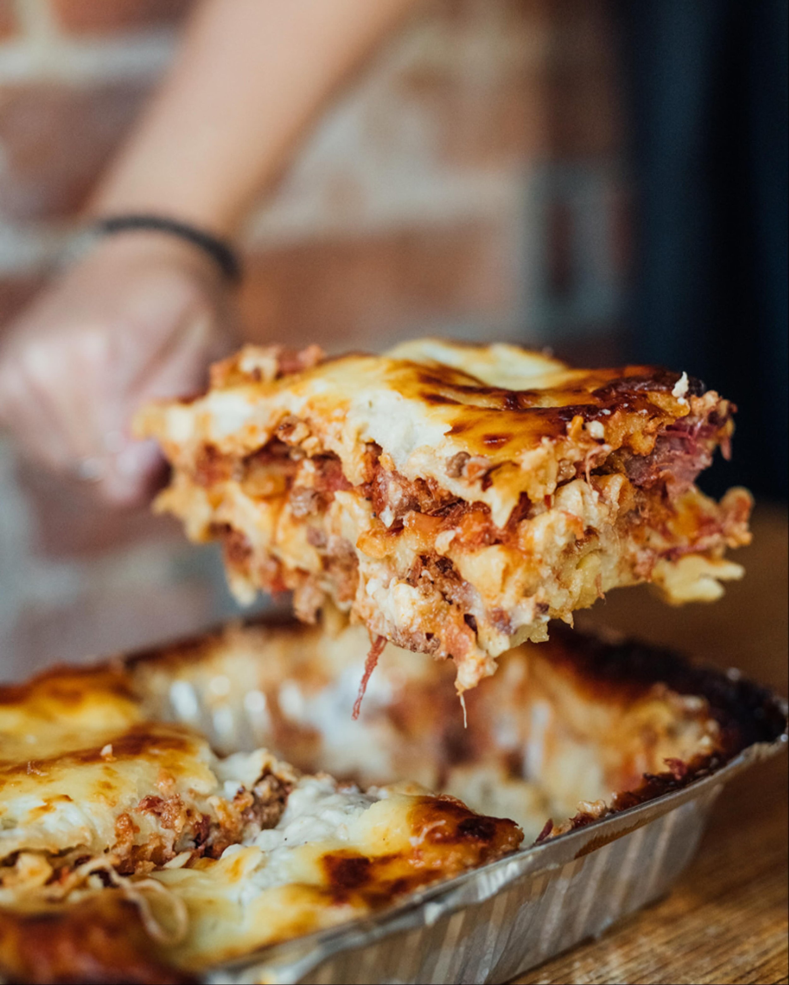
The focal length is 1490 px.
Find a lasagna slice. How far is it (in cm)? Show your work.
Pixel: (453, 487)
Endpoints: (137, 428), (749, 507)
Apparent span = sqrt((749 - 137)**2 + (507 - 428)**2) = 617 px
Physical span ~ 13.6 cm
Distance = focal length * physical span / apparent span = 1490 * 13.6 / 617 = 32.8 cm
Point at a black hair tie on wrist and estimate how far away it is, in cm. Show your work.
Pixel: (181, 232)
Endpoints: (100, 219), (240, 260)
Apparent span = sqrt((240 - 100)**2 + (260 - 219)**2) = 146 px
Physical span ~ 5.0 cm
Distance = focal length * physical span / apparent span = 1490 * 5.0 / 146 = 51.0 cm
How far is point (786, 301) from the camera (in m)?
0.570
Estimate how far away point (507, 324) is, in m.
0.702
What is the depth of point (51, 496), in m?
0.590
